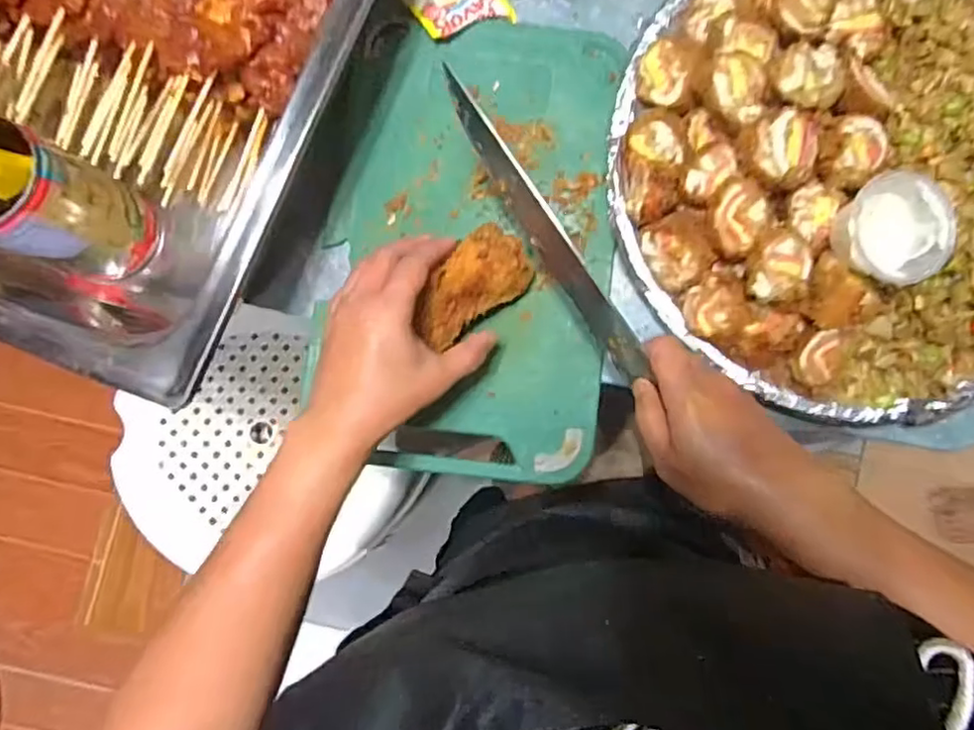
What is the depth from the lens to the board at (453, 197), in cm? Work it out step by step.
Edges: (485, 22), (450, 473)
Physical span across the view: about 34.0 cm
Apparent span = sqrt((485 - 450)^2 + (473 - 22)^2) = 452 px
Focal length: about 630 px
Depth = focal length * physical span / apparent span = 630 * 34.0 / 452 = 47.4 cm
